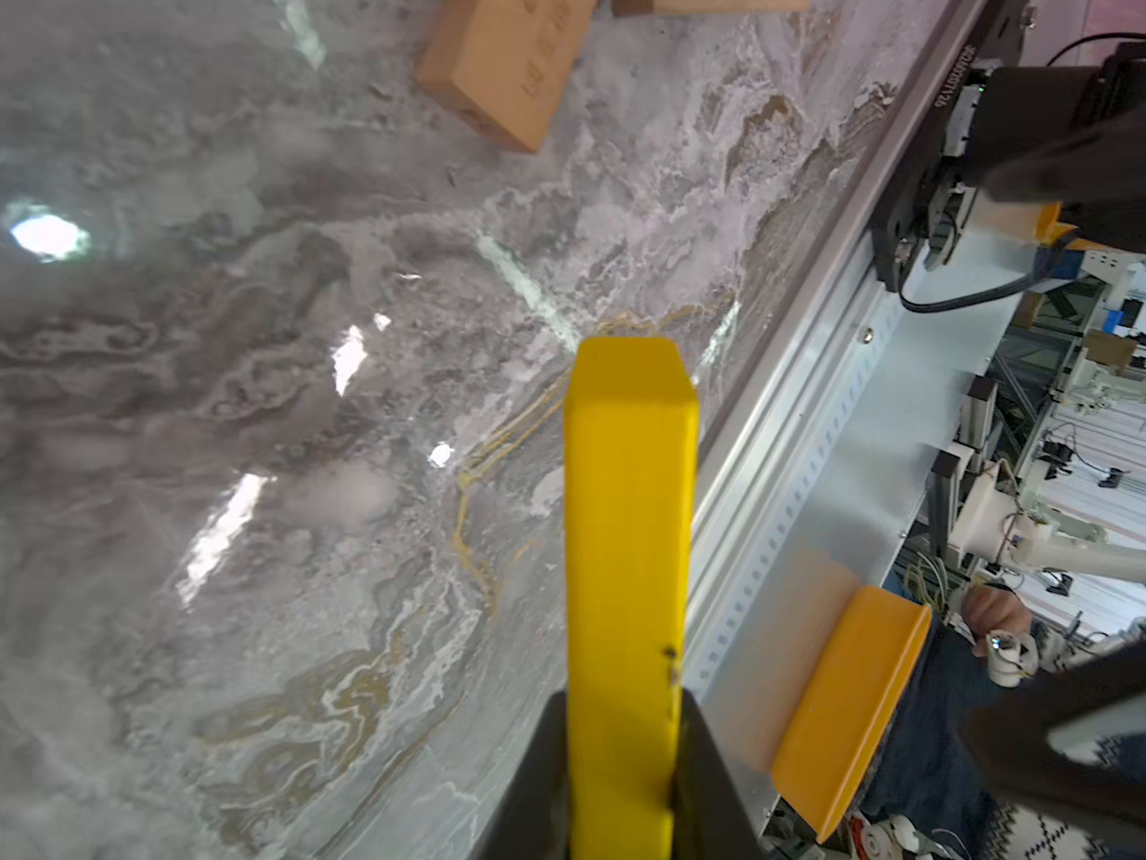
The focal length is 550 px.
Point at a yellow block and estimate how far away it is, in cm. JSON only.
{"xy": [630, 416], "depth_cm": 5.7}
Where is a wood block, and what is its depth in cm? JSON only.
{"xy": [494, 68], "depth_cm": 10.7}
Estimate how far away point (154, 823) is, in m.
0.12
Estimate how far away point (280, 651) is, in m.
0.13
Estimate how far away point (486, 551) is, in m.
0.17
